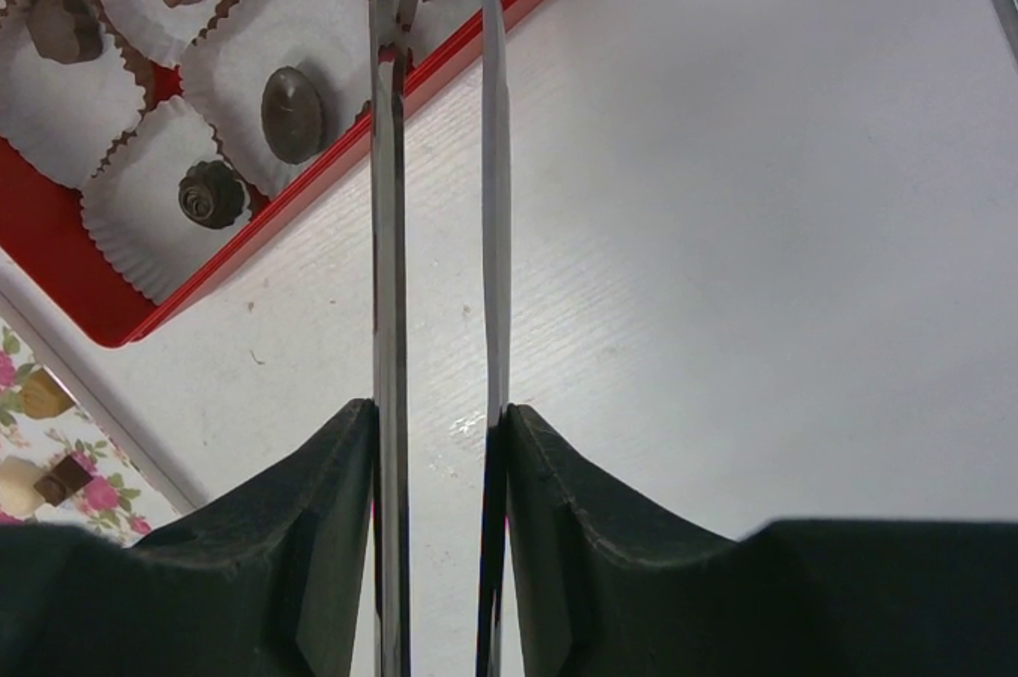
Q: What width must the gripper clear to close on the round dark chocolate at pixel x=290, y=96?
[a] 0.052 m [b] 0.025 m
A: [b]
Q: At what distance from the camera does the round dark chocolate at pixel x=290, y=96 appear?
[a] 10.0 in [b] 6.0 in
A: [a]
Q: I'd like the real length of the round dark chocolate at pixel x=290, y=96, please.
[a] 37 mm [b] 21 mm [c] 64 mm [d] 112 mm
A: [a]
